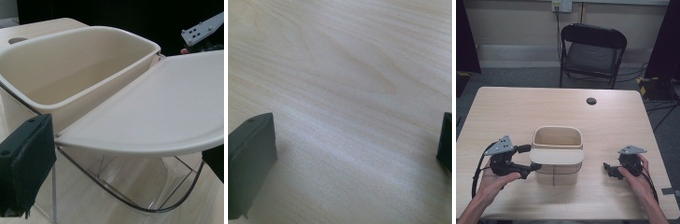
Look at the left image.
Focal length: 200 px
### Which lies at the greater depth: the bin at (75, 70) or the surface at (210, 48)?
The surface at (210, 48)

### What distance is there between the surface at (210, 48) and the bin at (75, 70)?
Roughly 21.6 cm

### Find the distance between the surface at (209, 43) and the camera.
Roughly 30.9 cm

